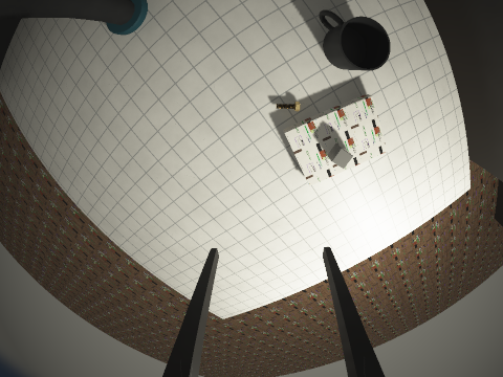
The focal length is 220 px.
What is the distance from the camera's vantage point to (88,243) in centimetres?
163.1

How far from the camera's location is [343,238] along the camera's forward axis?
0.545 metres

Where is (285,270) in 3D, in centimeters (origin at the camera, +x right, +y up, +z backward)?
(9.5, -23.9, -61.0)

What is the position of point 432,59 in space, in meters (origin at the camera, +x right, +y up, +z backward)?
(0.376, 0.282, -0.303)

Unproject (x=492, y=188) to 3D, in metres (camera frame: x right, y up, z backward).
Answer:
(2.325, -0.005, -1.225)

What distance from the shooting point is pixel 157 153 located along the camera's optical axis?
1.447 feet

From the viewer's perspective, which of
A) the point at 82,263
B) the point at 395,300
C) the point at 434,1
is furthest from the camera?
the point at 395,300

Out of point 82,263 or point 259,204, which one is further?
point 82,263

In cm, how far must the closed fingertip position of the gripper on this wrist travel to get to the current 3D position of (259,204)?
36.0

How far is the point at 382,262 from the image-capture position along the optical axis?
1637 millimetres

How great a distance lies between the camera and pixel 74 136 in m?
0.420

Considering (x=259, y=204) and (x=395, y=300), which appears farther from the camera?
(x=395, y=300)

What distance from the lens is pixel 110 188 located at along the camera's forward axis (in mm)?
487

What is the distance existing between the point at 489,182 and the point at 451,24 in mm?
1971

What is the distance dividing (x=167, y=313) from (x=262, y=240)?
2.272m

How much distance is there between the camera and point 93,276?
190.4 centimetres

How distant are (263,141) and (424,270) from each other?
8.069 feet

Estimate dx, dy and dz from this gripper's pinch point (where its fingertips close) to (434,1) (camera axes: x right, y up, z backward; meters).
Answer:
(0.434, 0.527, -0.140)

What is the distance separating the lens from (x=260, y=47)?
33.5 cm

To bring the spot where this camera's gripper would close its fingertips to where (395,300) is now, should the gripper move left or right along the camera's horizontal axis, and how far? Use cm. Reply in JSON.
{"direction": "right", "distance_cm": 166.7}

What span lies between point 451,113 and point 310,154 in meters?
0.387

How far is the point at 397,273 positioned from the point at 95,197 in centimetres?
237.0

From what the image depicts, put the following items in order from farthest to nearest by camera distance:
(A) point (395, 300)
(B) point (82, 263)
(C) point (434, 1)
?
1. (A) point (395, 300)
2. (B) point (82, 263)
3. (C) point (434, 1)

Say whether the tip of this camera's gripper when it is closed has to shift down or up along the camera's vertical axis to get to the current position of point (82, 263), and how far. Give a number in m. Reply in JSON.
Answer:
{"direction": "down", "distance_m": 0.733}

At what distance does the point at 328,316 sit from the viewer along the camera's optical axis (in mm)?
2100

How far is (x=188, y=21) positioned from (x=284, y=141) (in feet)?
0.976
